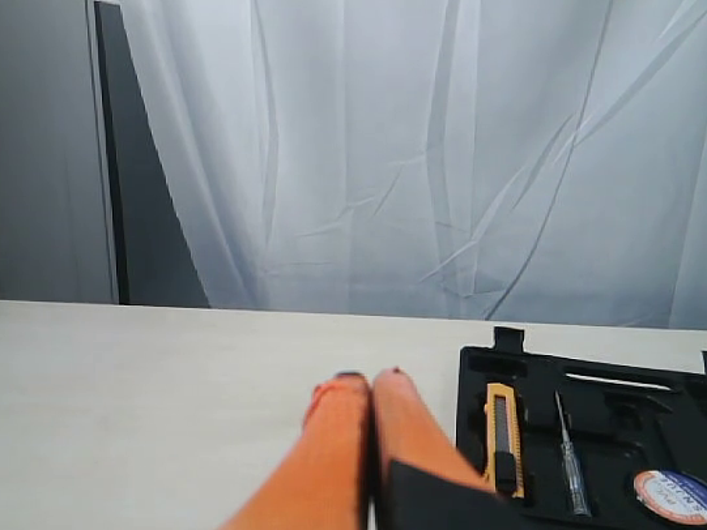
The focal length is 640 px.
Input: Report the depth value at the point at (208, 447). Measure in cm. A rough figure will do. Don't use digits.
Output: forty-seven centimetres
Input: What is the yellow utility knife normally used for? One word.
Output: Cutting
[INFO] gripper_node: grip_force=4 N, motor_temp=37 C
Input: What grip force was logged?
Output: The logged grip force was 4 N.
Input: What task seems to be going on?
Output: The gripper seems to be working near an open tool case on a table, perhaps to pick up or put away a tool.
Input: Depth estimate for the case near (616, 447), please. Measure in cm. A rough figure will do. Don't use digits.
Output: forty-three centimetres
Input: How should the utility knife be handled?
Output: Keep the blade retracted and grip the handle.
